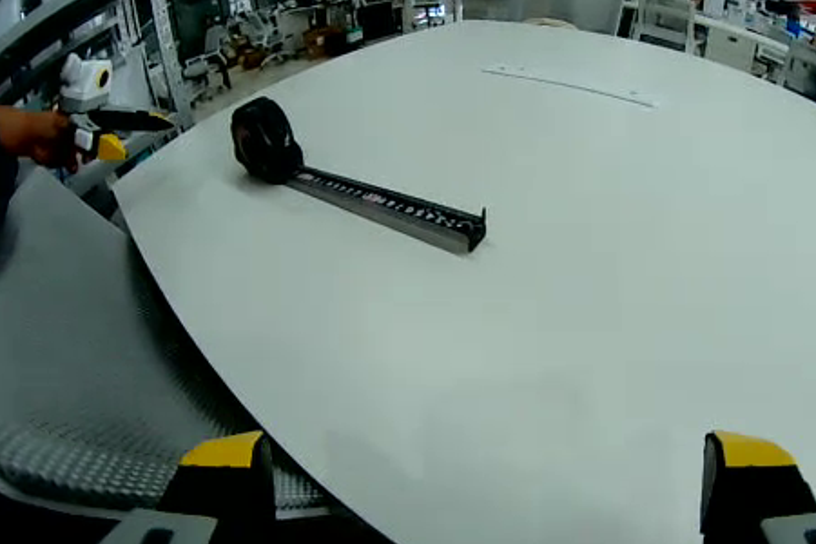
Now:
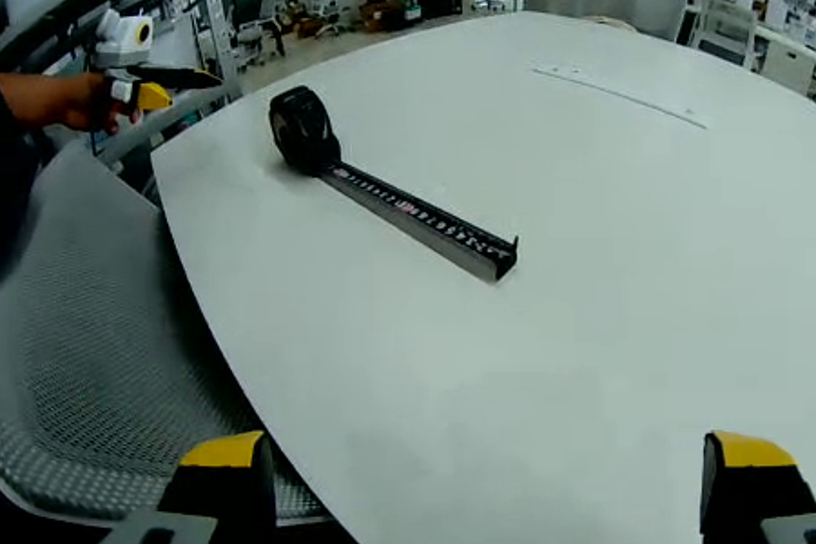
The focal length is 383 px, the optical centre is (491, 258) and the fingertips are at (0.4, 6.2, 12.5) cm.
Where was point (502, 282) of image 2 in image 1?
[475, 253]
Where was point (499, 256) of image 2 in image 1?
[470, 228]
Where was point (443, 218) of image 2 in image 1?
[410, 203]
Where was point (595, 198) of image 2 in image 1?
[555, 174]
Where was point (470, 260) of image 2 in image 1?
[441, 237]
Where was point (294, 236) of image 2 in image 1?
[265, 238]
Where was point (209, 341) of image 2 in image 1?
[192, 350]
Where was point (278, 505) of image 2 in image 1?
[277, 495]
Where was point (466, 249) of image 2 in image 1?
[436, 227]
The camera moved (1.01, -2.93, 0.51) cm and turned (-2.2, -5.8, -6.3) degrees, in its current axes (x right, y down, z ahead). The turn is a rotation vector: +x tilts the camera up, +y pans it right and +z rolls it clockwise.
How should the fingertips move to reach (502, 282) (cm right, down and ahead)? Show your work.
In image 1: (475, 253)
Lens distortion: small
Corrected for the turn = (475, 253) rotated by (2.2, 5.8, 6.3) degrees = (515, 239)
Shift in y = 239 − 282 = -43 px
Pixels from centre = 239 − 258 = -19 px
Depth = (focal length × move down − pixels from centre × move ahead) ÷ shift = (383 × (-2.93) − (-19) × 0.51) ÷ (-43) = (-1122.19 − (-9.69)) ÷ (-43) = -1112.5 ÷ (-43) = 25.9 cm
Right of the camera = (x − centre x) × depth ÷ focal length = (502 − 491) × 25.9 ÷ 383 = 0.7 cm
Down from the camera = (y − centre y) × depth ÷ focal length = (282 − 258) × 25.9 ÷ 383 = 1.6 cm
Offset = (right, down, depth) − fingertips = (0.7, 1.6, 25.9) − (0.4, 6.2, 12.5) = (0.3, -4.6, 13.4) cm
If I closed now, would that point be between the fingertips? no
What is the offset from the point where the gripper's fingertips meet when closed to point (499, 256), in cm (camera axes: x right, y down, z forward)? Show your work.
In image 1: (470, 228)
Lens distortion: small
Corrected for the turn = (470, 228) rotated by (2.2, 5.8, 6.3) degrees = (513, 213)
Shift in y = 213 − 256 = -43 px
Pixels from centre = 213 − 258 = -45 px
Depth = (focal length × move down − pixels from centre × move ahead) ÷ shift = (383 × (-2.93) − (-45) × 0.51) ÷ (-43) = (-1122.19 − (-22.95)) ÷ (-43) = -1099.24 ÷ (-43) = 25.6 cm
Right of the camera = (x − centre x) × depth ÷ focal length = (499 − 491) × 25.6 ÷ 383 = 0.5 cm
Down from the camera = (y − centre y) × depth ÷ focal length = (256 − 258) × 25.6 ÷ 383 = -0.1 cm
Offset = (right, down, depth) − fingertips = (0.5, -0.1, 25.6) − (0.4, 6.2, 12.5) = (0.1, -6.3, 13.1) cm
If I closed now, would that point be between the fingertips? no
